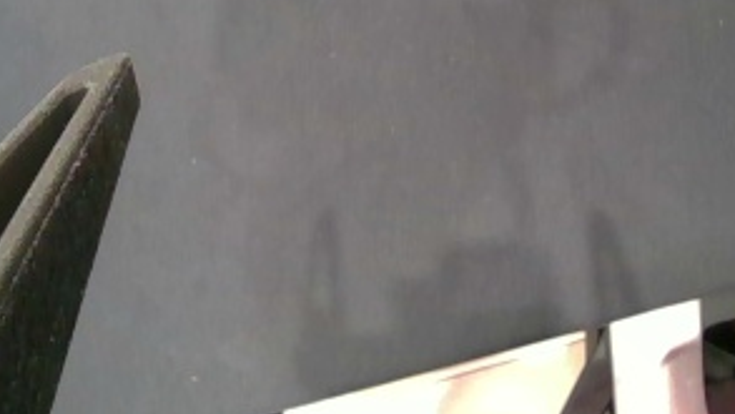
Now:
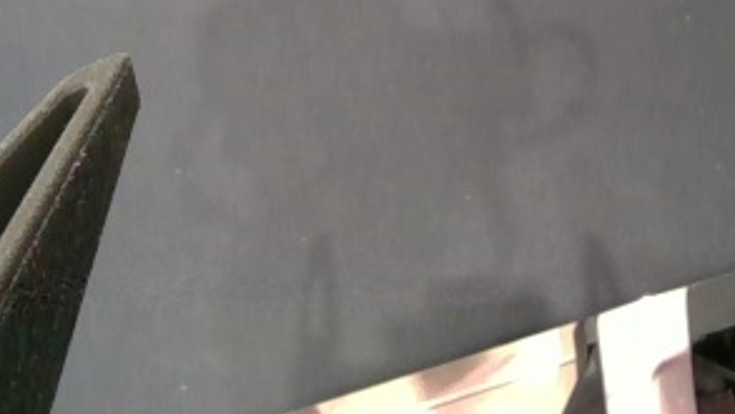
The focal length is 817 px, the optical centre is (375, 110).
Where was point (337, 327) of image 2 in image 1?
[350, 324]
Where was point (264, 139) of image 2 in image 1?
[282, 131]
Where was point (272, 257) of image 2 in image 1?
[286, 251]
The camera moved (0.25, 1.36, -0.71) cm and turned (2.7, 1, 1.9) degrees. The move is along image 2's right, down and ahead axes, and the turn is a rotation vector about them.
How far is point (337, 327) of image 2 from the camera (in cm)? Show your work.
Same point in image 1: (350, 324)
Lens distortion: small
With the camera's turn undone = (350, 324) rotated by (-2.7, -1, -1.9) degrees = (343, 367)
Disparity in y = 367 - 327 = 40 px
Pixels from centre = 367 - 110 = 257 px
Depth = (focal length * move down - pixels from centre * move ahead) / disparity = (817 * 1.36 - 257 * (-0.71)) / 40 = (1111.12 - (-182.47)) / 40 = 1293.59 / 40 = 32.3 cm
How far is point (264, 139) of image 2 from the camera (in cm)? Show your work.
Same point in image 1: (282, 131)
Lens distortion: small
With the camera's turn undone = (282, 131) rotated by (-2.7, -1, -1.9) degrees = (269, 173)
Disparity in y = 173 - 139 = 34 px
Pixels from centre = 173 - 110 = 63 px
Depth = (focal length * move down - pixels from centre * move ahead) / disparity = (817 * 1.36 - 63 * (-0.71)) / 34 = (1111.12 - (-44.73)) / 34 = 1155.85 / 34 = 34.0 cm
